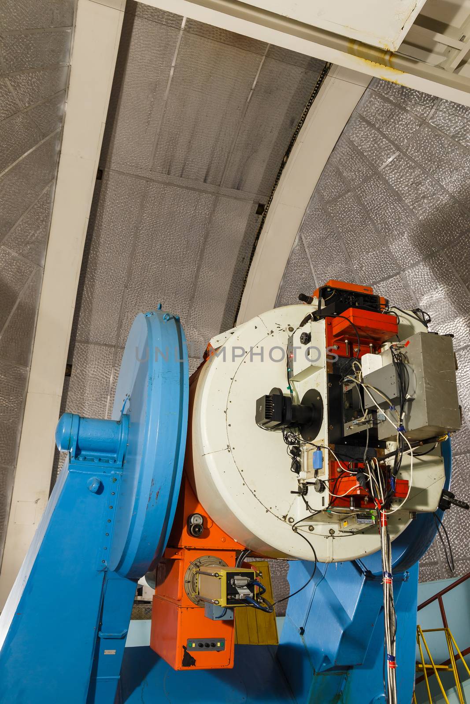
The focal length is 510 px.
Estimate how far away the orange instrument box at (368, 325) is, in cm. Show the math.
Endpoints: (331, 322), (398, 329)
True size ≈ 23.4 cm
Size in pixels = √((398 − 331)² + (329 − 322)²) = 67 px
Distance from the camera = focal length × true size ÷ size in pixels = 510 × 23.4 ÷ 67 = 178.1 cm
